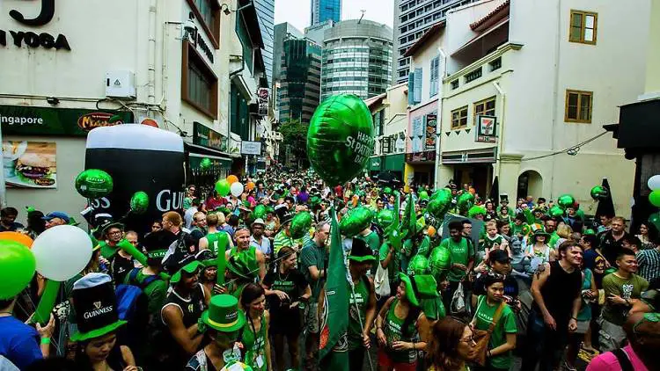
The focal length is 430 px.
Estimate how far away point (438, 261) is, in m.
4.906
